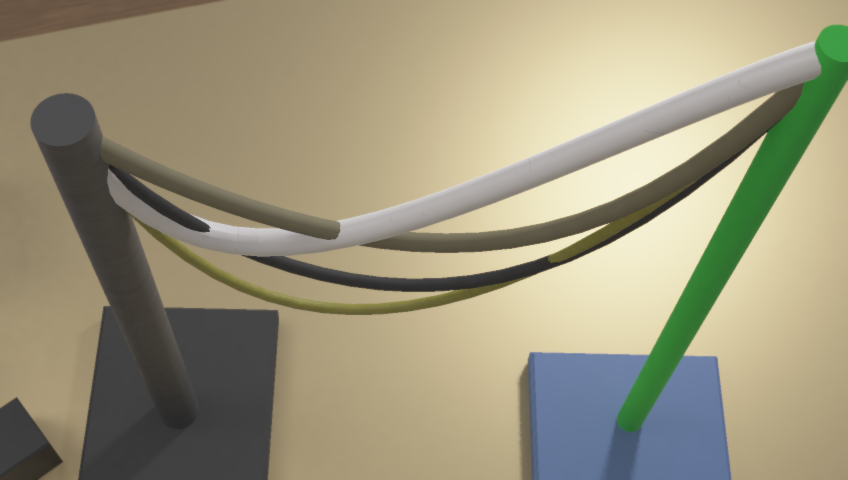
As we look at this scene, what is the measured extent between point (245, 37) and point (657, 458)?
357mm

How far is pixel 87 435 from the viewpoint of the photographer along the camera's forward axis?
2.000 ft

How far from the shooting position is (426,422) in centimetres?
63.6

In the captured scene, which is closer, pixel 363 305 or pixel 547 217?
pixel 363 305

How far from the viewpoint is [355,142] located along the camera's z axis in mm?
716

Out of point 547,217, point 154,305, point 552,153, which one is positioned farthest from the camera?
point 547,217

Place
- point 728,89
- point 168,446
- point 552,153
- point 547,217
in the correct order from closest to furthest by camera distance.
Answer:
point 728,89 → point 552,153 → point 168,446 → point 547,217

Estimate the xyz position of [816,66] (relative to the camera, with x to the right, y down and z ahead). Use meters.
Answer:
(0.113, -0.050, 0.348)

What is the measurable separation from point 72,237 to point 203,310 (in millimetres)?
95

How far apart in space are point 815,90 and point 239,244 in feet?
0.695

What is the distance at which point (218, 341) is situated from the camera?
637 mm

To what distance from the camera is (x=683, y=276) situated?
683 millimetres

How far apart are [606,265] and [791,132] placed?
312mm

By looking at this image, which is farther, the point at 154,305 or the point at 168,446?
the point at 168,446

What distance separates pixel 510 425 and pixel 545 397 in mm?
25

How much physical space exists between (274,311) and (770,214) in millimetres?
293

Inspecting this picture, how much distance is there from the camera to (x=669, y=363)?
540 mm

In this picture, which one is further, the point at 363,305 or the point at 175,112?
the point at 175,112

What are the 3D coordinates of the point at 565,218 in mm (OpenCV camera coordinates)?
(52, -8, 440)

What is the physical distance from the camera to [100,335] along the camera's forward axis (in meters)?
0.637

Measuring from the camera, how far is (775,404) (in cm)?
64.9

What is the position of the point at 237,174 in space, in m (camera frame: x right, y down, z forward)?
(-0.109, -0.038, 0.703)

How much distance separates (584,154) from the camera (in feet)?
1.285
